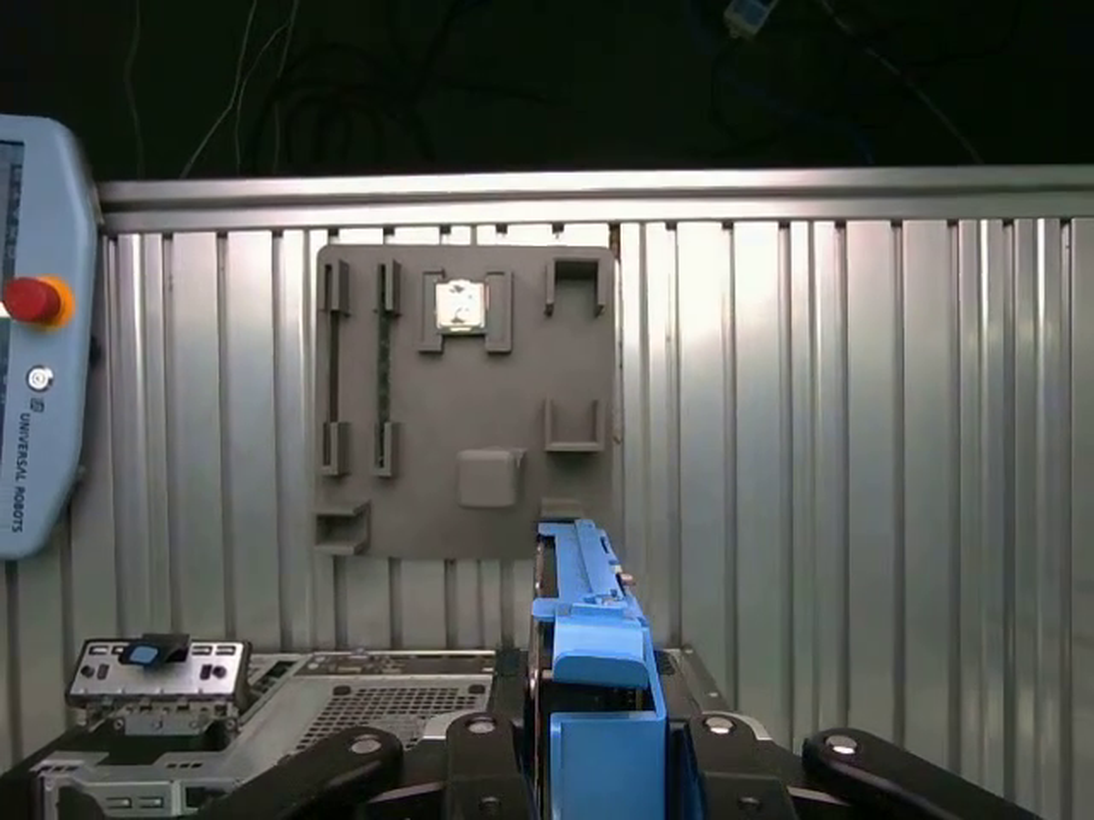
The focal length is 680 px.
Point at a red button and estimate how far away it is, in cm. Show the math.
Pixel: (31, 299)
Opposite edges: (31, 277), (31, 322)
Apparent span = 322 - 277 = 45 px
Actual span ≈ 2.8 cm
Distance = focal length * actual span / apparent span = 680 * 2.8 / 45 = 42.3 cm
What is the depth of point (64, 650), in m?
0.484
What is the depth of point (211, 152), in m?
1.329
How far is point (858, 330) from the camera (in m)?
0.476
